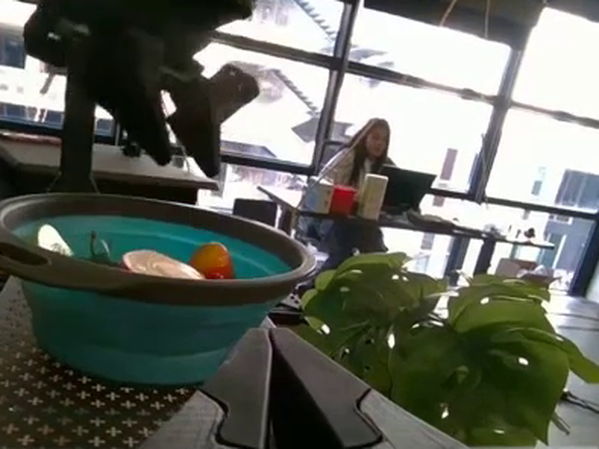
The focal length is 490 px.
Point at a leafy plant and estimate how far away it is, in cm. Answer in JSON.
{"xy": [472, 361], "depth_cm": 27.4}
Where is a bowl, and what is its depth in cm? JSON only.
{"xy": [138, 328], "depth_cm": 24.2}
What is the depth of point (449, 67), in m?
3.899
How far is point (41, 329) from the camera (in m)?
0.275
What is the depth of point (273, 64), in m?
3.621
